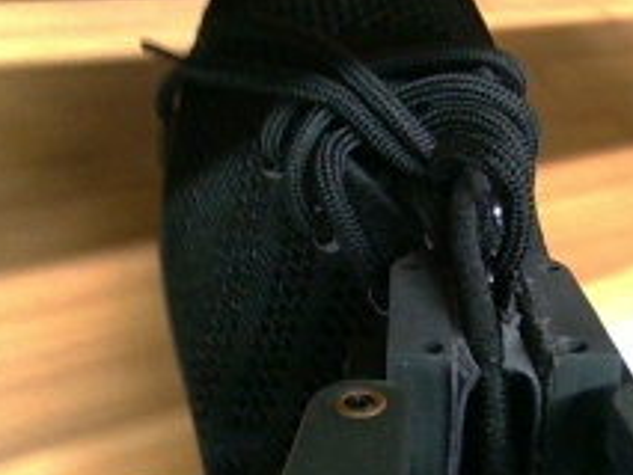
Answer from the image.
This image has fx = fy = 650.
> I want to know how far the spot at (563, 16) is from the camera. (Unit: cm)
Maybe 35.6 cm.
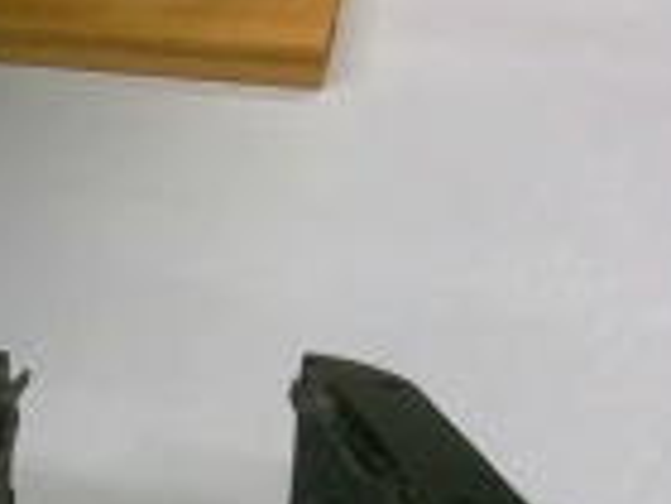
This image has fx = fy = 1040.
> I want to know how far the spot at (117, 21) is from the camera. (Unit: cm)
Maybe 20.9 cm.
